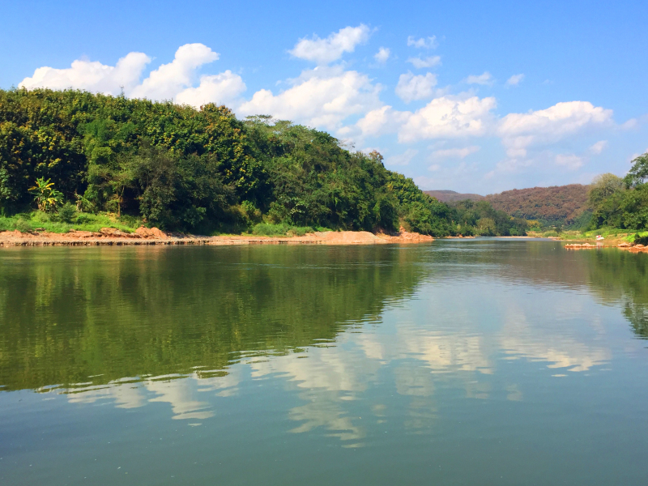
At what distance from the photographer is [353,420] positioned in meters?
7.20

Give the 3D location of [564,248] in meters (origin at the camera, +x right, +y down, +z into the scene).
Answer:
(29.04, 0.64, 65.46)

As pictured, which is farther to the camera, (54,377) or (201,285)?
(201,285)

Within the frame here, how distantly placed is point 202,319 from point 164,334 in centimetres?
203

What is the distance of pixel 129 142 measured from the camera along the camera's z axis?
69422mm

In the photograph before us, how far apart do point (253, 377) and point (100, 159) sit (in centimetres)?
6185

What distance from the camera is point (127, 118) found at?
7401 centimetres

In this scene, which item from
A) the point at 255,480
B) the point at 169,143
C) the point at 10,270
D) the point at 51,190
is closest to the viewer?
the point at 255,480

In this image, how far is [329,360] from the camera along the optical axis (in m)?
10.3

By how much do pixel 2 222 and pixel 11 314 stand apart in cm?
4483

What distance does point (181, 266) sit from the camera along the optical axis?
3038 centimetres

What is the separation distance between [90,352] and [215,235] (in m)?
62.5

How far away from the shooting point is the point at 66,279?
2274cm

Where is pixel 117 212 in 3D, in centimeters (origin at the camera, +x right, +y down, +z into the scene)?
(-2397, -353, 6414)

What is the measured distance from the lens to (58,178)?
208 feet

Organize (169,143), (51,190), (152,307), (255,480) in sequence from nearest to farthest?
(255,480), (152,307), (51,190), (169,143)

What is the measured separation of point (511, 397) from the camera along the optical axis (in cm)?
822

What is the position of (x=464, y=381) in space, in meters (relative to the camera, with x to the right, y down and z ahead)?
(2.32, 2.28, 9.02)

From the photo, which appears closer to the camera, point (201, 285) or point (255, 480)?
point (255, 480)

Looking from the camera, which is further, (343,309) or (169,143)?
(169,143)

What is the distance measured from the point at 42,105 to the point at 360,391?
68.1 meters

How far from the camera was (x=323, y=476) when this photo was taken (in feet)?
18.4

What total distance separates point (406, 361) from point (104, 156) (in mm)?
61744
